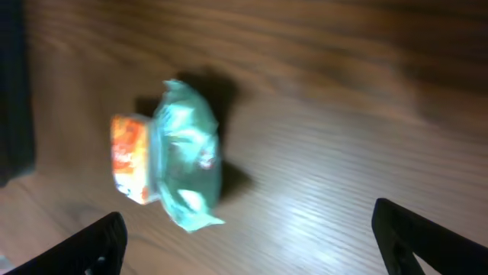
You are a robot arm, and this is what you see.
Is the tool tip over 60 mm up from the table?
Yep
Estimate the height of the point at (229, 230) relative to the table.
0 mm
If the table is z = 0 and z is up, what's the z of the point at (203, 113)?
33 mm
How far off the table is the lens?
169 mm
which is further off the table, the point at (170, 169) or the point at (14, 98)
The point at (170, 169)
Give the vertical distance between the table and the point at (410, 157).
0 mm
